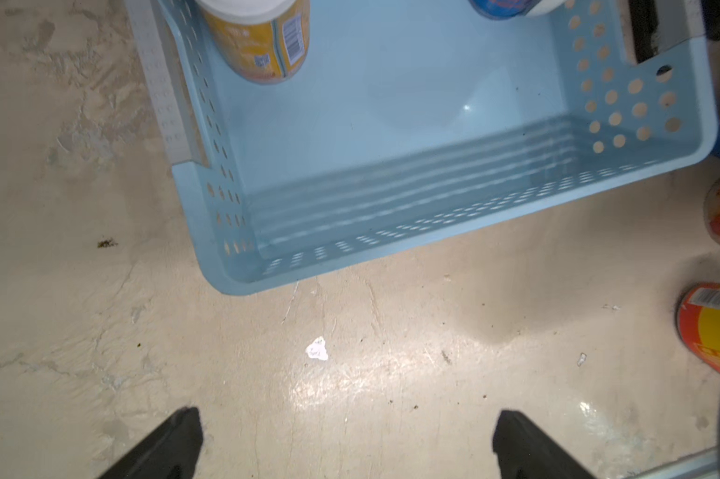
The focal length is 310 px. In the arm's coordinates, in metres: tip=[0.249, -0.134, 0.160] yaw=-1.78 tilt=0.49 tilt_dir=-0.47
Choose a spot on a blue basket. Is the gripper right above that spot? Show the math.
Blue basket: at (445, 121)
Spot straight below the gripper: (328, 321)
Offset right in the picture ≈ 0.091 m
Offset up in the picture ≈ 0.144 m
Picture right, in the arm's axes = (cos(yaw), sin(yaw)) = (cos(-1.78), sin(-1.78)) = (-0.208, -0.978)
Picture up, in the arm's axes = (-sin(yaw), cos(yaw)) = (0.978, -0.208)
Move = offset right · picture right + offset up · picture up = 0.091 · (-0.208, -0.978) + 0.144 · (0.978, -0.208) = (0.122, -0.119) m
Goal = tip + move = (0.249, -0.134) + (0.122, -0.119) = (0.371, -0.253) m
Distance to move = √(0.122² + (-0.119)²) = 0.170 m
Lined up (within 0.02 m)? 0.170 ≥ 0.02, so no
